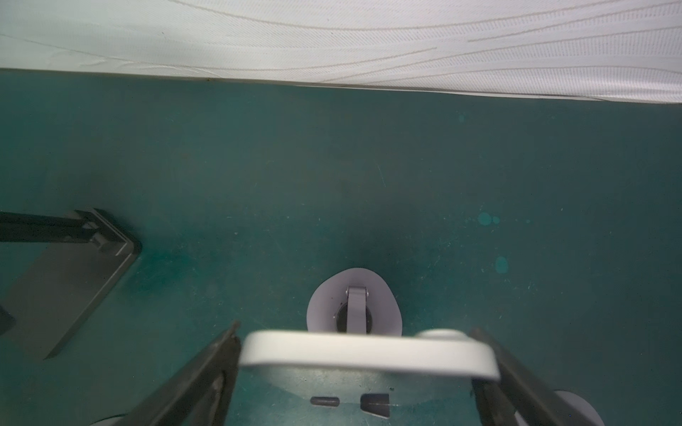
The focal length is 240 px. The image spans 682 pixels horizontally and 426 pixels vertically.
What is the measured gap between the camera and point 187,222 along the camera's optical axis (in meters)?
0.239

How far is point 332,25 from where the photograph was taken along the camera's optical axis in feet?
0.721

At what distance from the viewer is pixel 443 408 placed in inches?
7.99

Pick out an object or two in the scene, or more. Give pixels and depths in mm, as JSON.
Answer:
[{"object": "purple stand", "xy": [353, 295], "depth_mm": 211}]

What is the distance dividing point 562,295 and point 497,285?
0.200ft

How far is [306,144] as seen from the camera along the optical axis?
26.0 centimetres

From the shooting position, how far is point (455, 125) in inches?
10.46

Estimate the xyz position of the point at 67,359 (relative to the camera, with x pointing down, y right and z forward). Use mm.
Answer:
(127, -251, 211)

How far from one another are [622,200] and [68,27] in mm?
584

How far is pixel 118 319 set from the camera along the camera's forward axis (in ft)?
0.717

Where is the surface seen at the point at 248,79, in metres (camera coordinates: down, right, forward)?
(-0.138, -0.123, 0.281)

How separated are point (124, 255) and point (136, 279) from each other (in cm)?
2.3

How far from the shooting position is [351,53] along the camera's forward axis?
0.246 meters

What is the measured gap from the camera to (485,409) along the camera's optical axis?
0.263 ft

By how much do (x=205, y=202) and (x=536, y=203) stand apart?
1.108 feet

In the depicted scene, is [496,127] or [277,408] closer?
[277,408]

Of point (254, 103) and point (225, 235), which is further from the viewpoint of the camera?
point (254, 103)

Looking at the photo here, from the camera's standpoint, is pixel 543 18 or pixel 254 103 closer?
pixel 543 18
